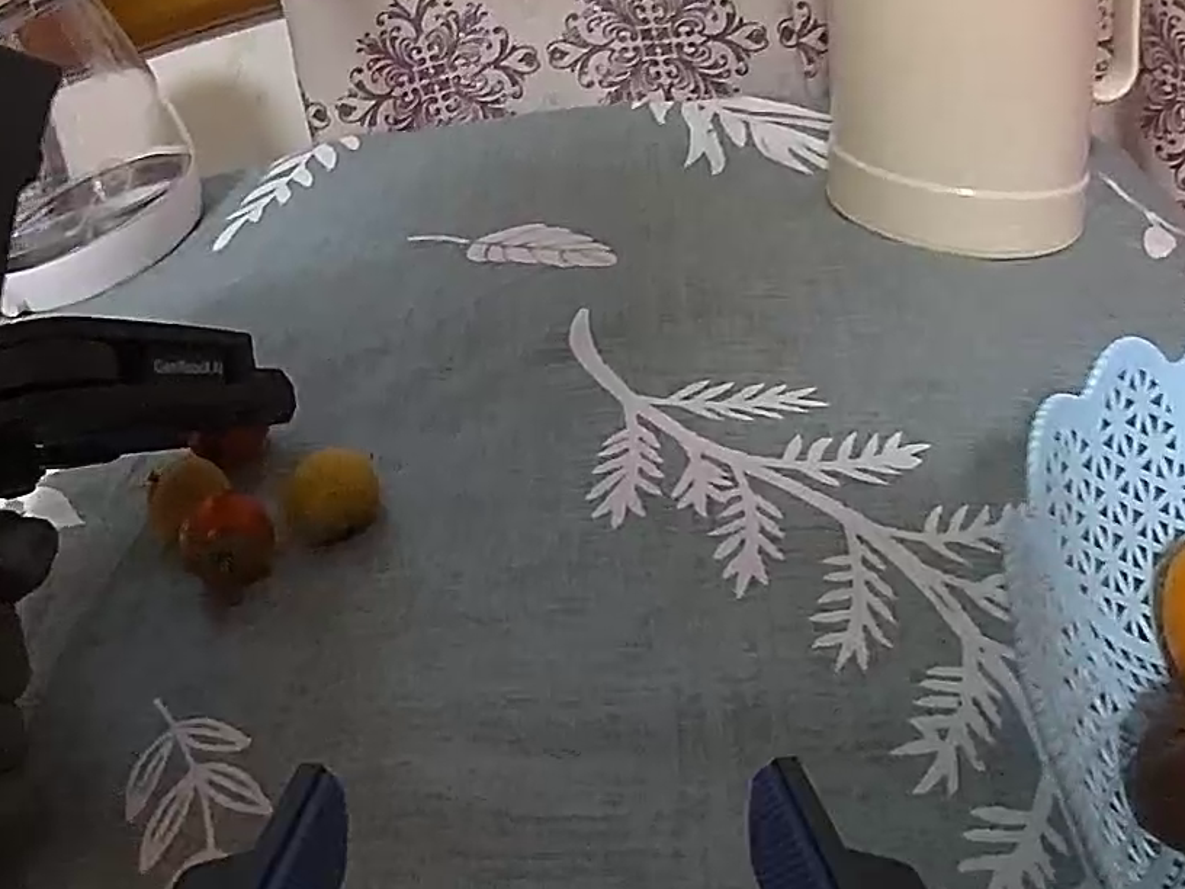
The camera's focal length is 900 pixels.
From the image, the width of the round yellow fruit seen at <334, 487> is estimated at 2.8 cm.
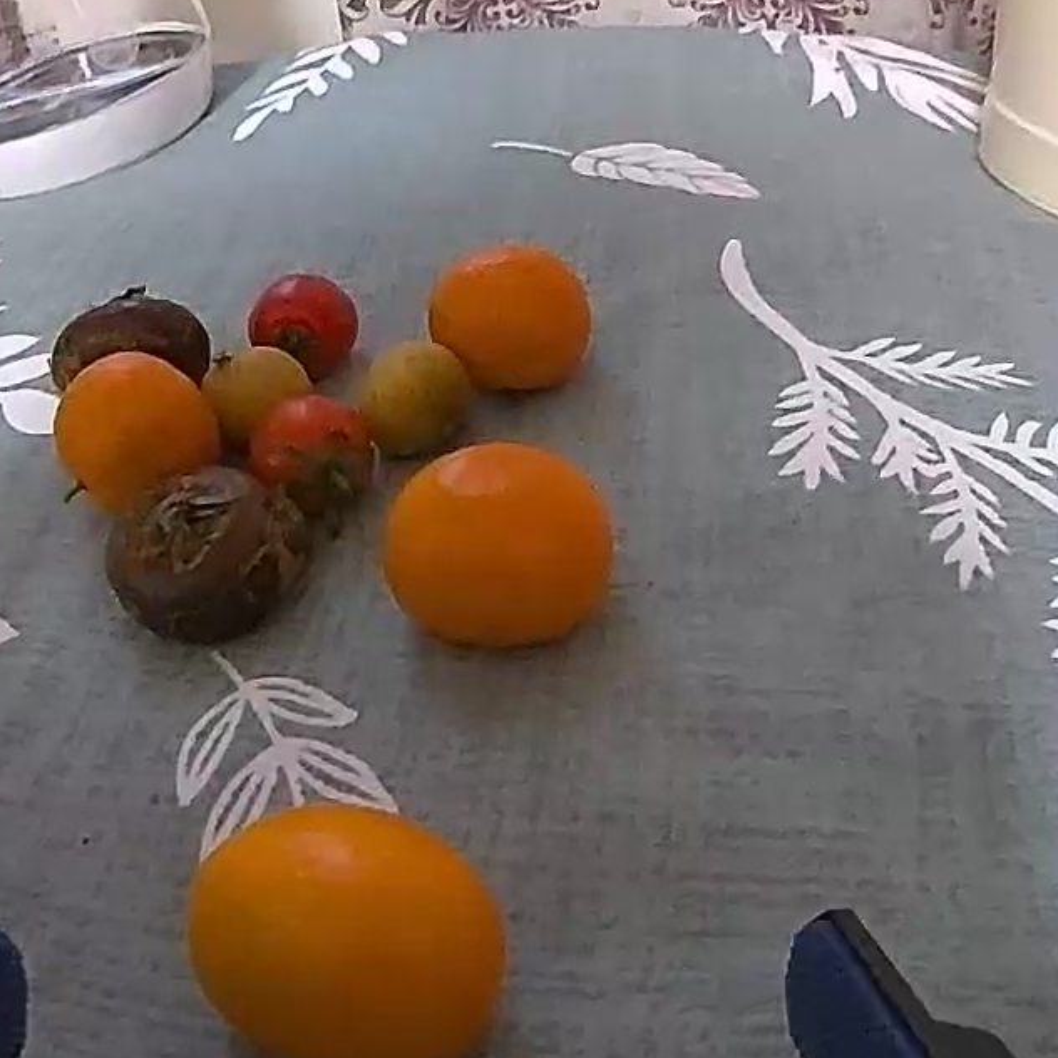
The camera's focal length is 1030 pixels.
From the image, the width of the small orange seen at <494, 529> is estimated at 4.1 cm.
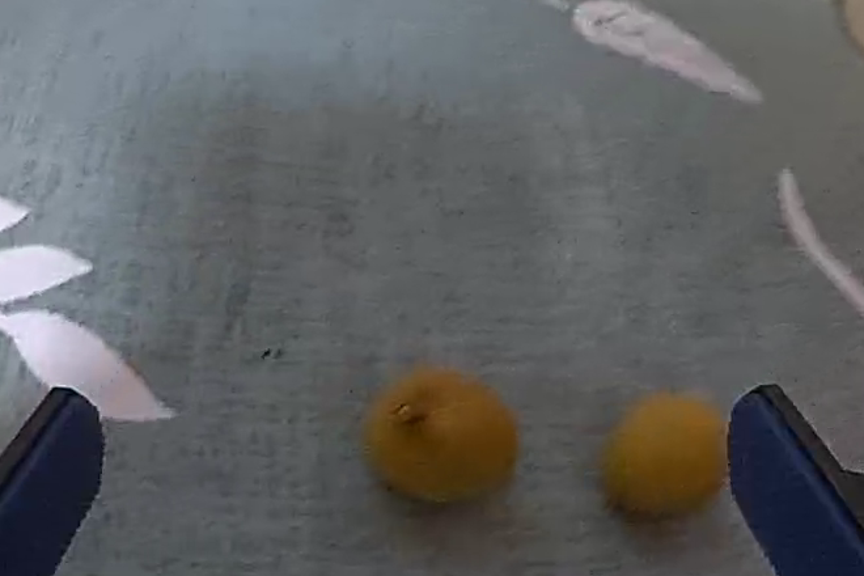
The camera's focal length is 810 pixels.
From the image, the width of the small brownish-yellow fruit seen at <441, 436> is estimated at 2.9 cm.
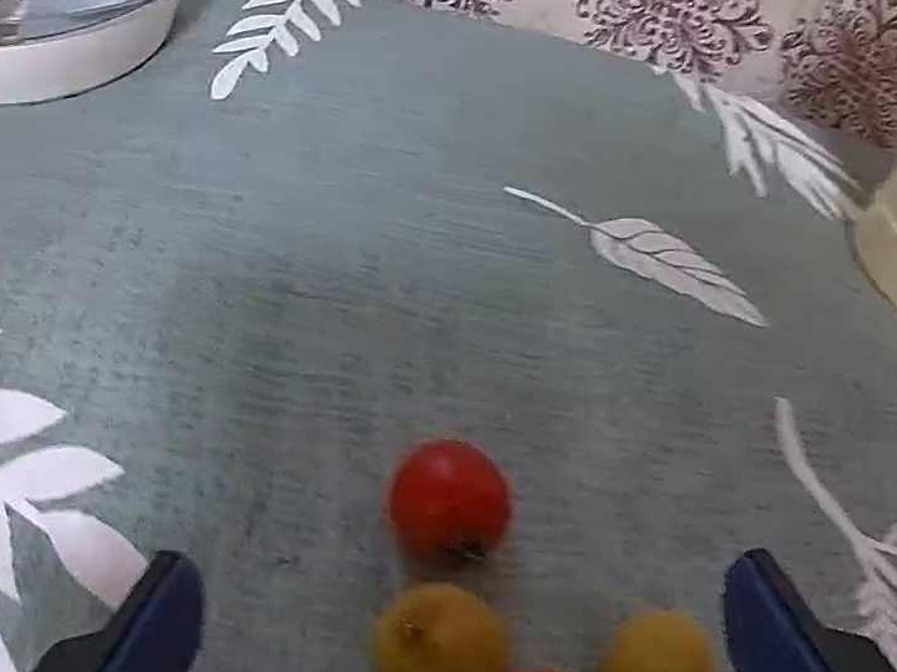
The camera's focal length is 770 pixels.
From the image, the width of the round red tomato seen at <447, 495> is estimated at 2.8 cm.
